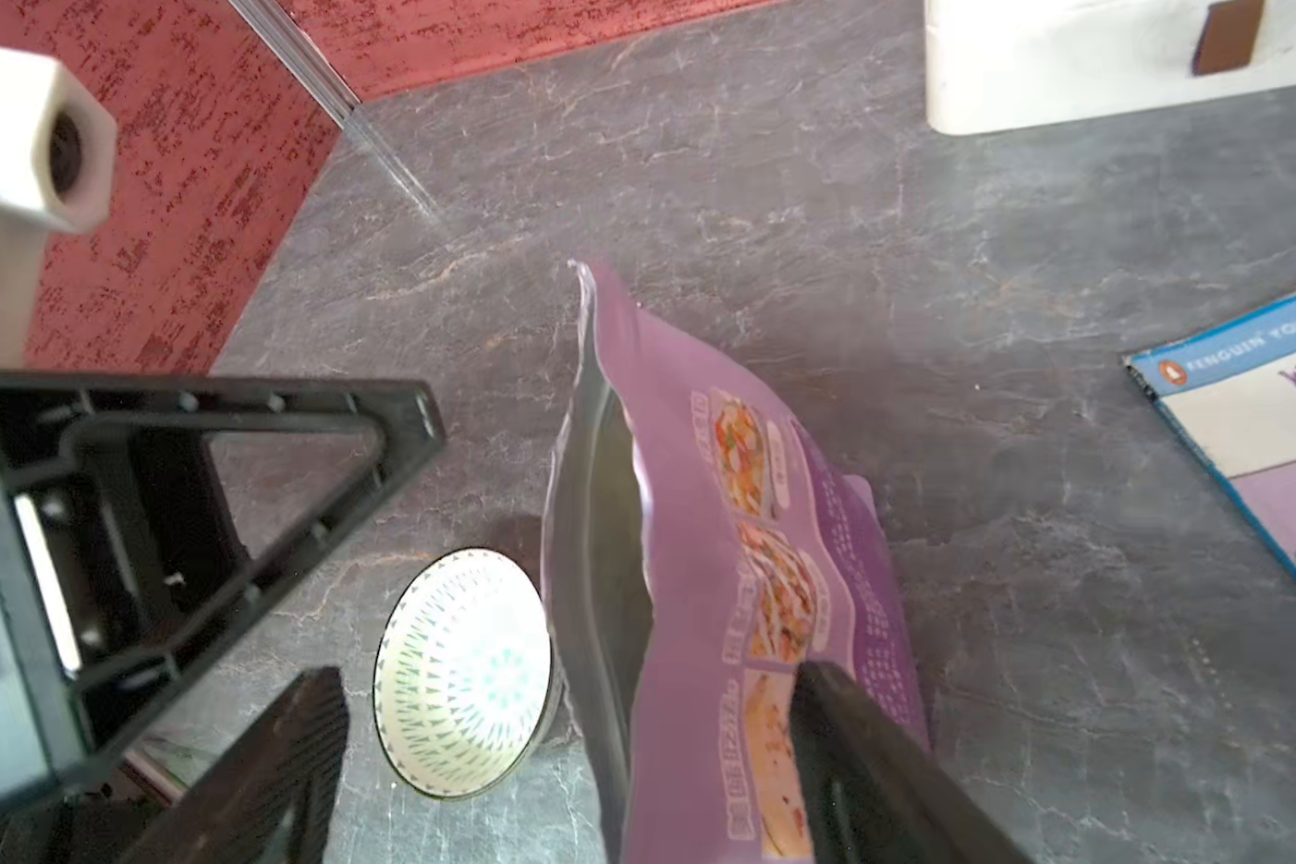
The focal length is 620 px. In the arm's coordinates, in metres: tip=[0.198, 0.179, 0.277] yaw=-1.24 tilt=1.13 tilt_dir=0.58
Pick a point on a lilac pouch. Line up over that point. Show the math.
Lilac pouch: pixel (677, 681)
Spot straight below the gripper: (676, 736)
Offset right in the picture ≈ 0.000 m
Offset up in the picture ≈ 0.010 m
Picture right, in the arm's axes = (cos(yaw), sin(yaw)) = (cos(-1.24), sin(-1.24)) = (0.325, -0.946)
Picture up, in the arm's axes = (-sin(yaw), cos(yaw)) = (0.946, 0.325)
Move = offset right × picture right + offset up × picture up = 0.000 × (0.325, -0.946) + 0.010 × (0.946, 0.325) = (0.009, 0.003) m
New position = tip + move = (0.198, 0.179) + (0.009, 0.003) = (0.207, 0.182) m
Length of the move = √(0.009² + 0.003²) = 0.009 m
Lined up to begin with (within 0.02 m)? 0.009 < 0.02, so yes
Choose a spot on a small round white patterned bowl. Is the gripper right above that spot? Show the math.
Small round white patterned bowl: pixel (468, 689)
Spot straight below the gripper: (676, 736)
Offset right in the picture ≈ -0.193 m
Offset up in the picture ≈ 0.043 m
Picture right, in the arm's axes = (cos(yaw), sin(yaw)) = (cos(-1.24), sin(-1.24)) = (0.325, -0.946)
Picture up, in the arm's axes = (-sin(yaw), cos(yaw)) = (0.946, 0.325)
Move = offset right × picture right + offset up × picture up = -0.193 × (0.325, -0.946) + 0.043 × (0.946, 0.325) = (-0.022, 0.197) m
New position = tip + move = (0.198, 0.179) + (-0.022, 0.197) = (0.176, 0.376) m
Length of the move = √((-0.022)² + 0.197²) = 0.198 m
Lined up (within 0.02 m)? 0.198 ≥ 0.02, so no
